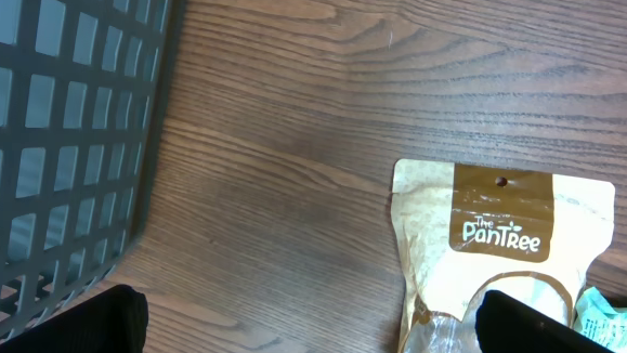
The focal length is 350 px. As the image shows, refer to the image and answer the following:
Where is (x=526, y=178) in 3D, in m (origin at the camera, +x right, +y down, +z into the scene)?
(0.157, 0.001, 0.259)

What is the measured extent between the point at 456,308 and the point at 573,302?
8.8 centimetres

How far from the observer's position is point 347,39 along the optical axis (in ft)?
0.92

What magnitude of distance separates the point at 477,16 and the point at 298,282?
0.833ft

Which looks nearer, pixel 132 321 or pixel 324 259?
pixel 132 321

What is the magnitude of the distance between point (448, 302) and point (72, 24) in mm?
285

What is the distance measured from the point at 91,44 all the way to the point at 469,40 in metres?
0.25

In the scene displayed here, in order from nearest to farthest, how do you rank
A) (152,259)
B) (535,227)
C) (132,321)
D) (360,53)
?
1. (132,321)
2. (535,227)
3. (360,53)
4. (152,259)

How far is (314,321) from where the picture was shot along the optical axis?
0.31 metres

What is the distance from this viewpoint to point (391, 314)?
29.4 centimetres

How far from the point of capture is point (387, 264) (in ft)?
0.95

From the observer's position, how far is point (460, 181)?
0.26 m

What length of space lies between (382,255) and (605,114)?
0.19m

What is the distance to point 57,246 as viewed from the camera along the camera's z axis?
8.18 inches

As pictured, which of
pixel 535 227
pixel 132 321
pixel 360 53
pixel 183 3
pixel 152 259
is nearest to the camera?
pixel 132 321

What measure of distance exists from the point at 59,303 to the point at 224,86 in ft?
0.66

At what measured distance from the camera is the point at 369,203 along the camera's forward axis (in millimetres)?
289

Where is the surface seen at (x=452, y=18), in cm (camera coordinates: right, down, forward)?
(10.4, -11.8, 26.5)

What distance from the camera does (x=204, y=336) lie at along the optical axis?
330mm

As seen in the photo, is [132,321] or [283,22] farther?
[283,22]

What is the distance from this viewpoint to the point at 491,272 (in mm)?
250

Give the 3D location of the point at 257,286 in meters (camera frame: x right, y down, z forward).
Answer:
(-0.051, 0.099, 0.315)
